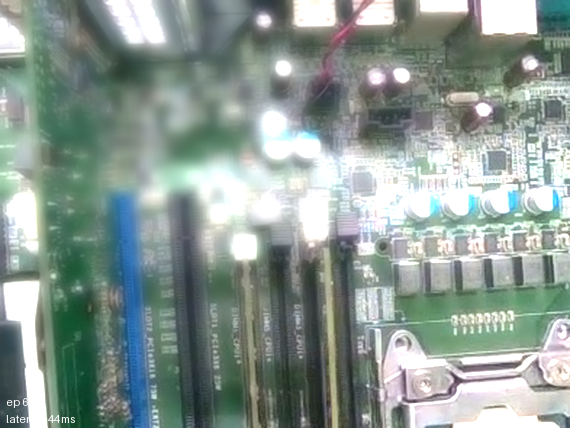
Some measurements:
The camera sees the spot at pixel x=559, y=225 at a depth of 191 mm.
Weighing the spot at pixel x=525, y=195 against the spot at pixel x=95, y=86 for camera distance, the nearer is the spot at pixel x=95, y=86.
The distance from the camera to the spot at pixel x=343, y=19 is 182 mm.
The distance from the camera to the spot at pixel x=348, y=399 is 179 mm.
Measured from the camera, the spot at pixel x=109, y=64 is 175 mm away.
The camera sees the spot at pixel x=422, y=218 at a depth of 184 mm.
